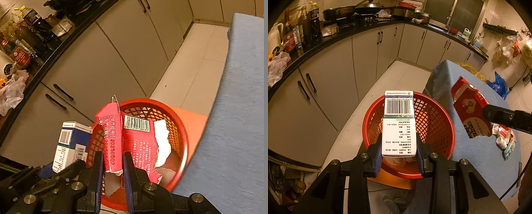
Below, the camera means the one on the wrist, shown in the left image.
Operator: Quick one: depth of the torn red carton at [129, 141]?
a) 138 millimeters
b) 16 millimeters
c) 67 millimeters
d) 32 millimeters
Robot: a
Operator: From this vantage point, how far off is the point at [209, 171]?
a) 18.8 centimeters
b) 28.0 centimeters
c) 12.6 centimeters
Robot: a
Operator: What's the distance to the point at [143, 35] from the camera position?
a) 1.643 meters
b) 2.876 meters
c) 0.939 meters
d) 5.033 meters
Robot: c
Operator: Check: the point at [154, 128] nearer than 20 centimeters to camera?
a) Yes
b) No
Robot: a
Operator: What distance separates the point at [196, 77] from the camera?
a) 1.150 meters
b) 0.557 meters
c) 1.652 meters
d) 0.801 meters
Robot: a
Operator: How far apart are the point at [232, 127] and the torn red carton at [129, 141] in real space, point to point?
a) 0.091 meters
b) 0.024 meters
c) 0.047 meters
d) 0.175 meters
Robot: d
